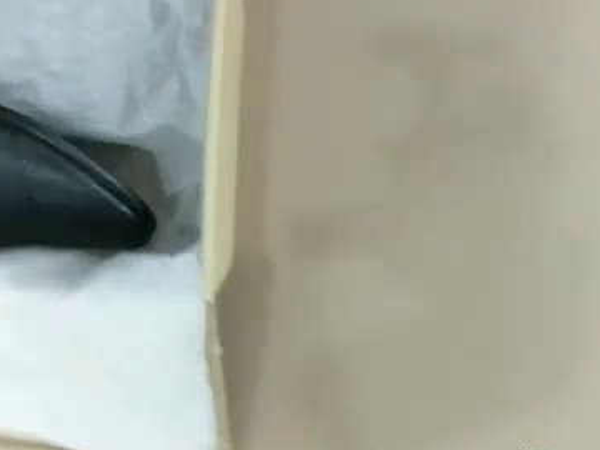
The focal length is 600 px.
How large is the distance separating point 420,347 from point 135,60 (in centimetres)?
28.4

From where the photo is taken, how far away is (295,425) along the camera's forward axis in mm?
453

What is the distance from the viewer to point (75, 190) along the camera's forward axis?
0.327 metres

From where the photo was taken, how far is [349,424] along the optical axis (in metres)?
0.453

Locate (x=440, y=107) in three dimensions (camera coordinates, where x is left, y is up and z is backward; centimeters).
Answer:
(-9.6, 8.2, -40.6)

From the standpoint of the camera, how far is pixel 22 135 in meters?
0.314

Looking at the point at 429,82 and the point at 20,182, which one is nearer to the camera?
the point at 20,182

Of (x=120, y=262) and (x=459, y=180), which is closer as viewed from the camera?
(x=120, y=262)

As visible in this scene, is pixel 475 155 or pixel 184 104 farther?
pixel 475 155

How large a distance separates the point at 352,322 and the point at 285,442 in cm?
11.3

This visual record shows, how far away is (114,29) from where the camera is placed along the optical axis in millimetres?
294

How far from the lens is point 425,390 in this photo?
1.471 feet

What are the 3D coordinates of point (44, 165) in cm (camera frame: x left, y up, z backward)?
(14.3, 3.5, -31.8)

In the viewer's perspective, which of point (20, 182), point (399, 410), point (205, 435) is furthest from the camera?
point (399, 410)

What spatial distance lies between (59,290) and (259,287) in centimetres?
15.9

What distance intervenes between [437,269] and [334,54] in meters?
0.169

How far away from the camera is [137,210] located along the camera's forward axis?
0.345m

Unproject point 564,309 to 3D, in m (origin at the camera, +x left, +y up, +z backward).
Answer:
(-0.204, -0.063, -0.436)

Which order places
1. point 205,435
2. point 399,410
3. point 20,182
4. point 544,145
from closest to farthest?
1. point 20,182
2. point 205,435
3. point 544,145
4. point 399,410

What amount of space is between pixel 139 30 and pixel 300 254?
7.65 inches

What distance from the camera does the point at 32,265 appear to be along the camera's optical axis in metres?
0.318

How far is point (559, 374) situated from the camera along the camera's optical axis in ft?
1.466

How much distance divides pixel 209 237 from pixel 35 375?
16.4cm
